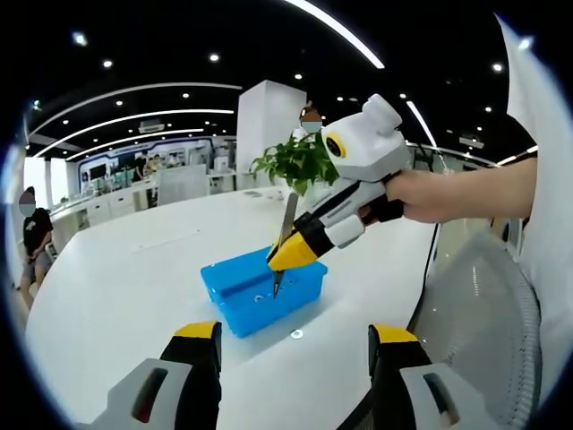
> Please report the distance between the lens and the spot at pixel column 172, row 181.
Approximately 129.4 cm
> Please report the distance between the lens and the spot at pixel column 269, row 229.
Approximately 58.1 cm
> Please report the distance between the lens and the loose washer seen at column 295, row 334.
Approximately 23.0 cm
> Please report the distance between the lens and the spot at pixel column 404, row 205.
Approximately 18.3 cm
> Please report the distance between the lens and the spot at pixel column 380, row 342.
Approximately 8.1 cm
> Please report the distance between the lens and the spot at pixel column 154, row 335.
Approximately 18.4 cm
